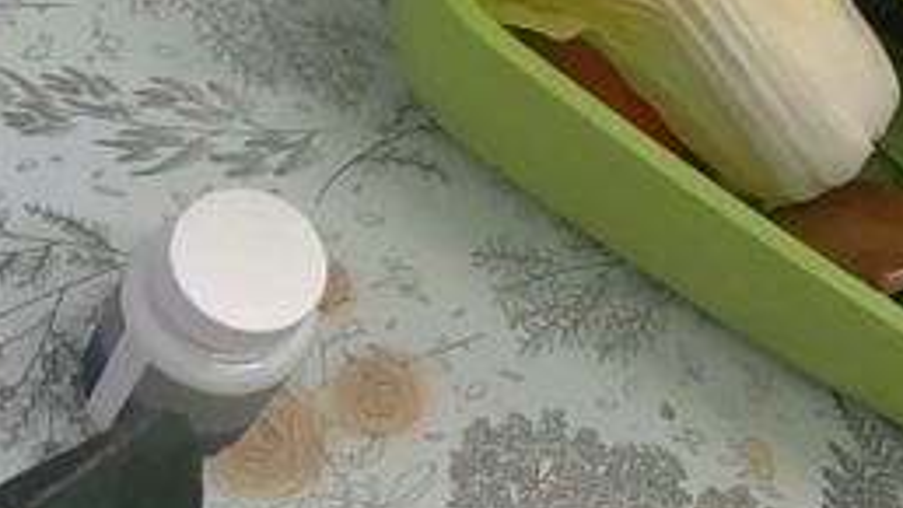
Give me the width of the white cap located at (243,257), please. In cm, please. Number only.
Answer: 3.8
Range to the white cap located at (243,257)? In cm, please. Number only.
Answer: 32.9
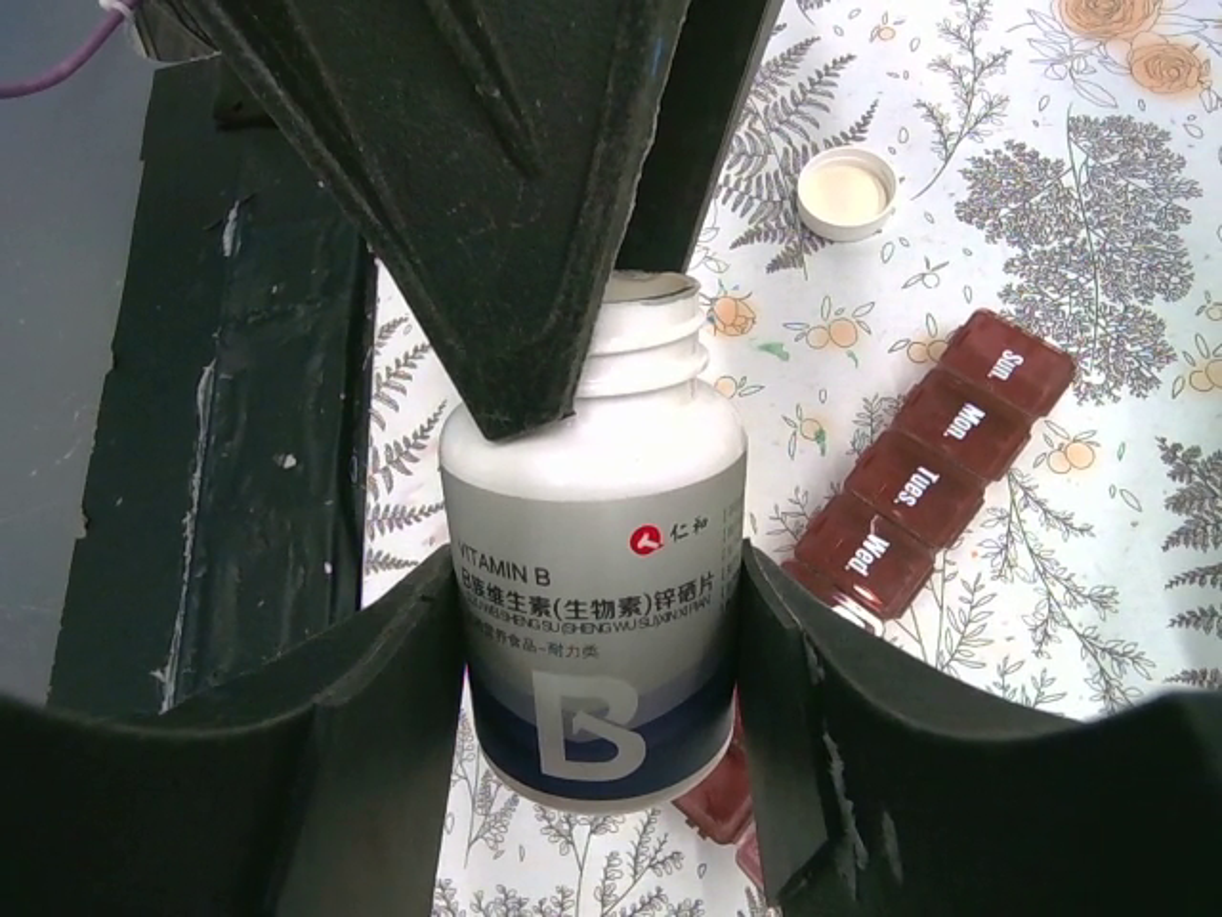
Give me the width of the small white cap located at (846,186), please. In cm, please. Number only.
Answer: 4.0
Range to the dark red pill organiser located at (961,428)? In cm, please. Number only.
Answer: 25.1
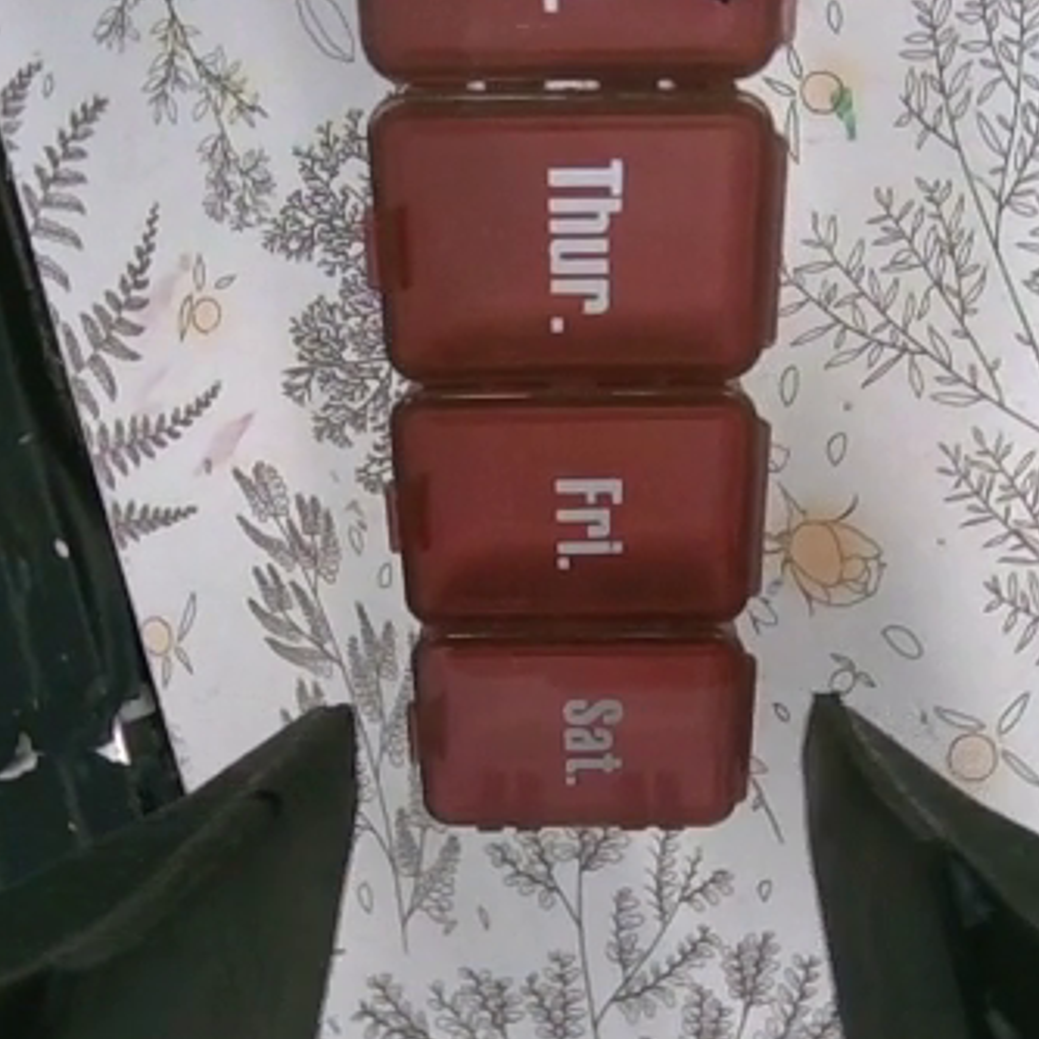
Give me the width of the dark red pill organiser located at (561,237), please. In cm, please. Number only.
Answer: 2.7
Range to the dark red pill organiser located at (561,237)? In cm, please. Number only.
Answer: 11.6
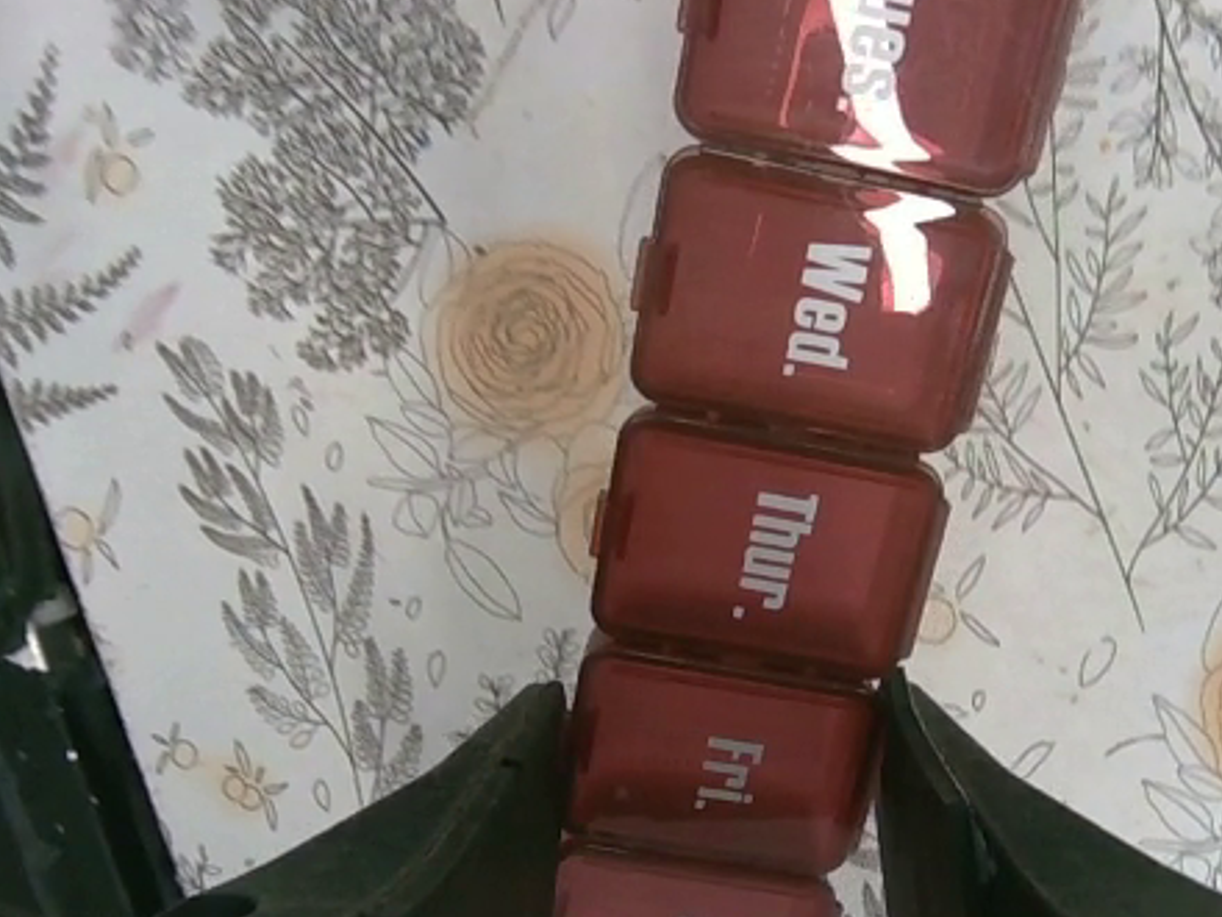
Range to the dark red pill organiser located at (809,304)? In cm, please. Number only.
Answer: 11.9
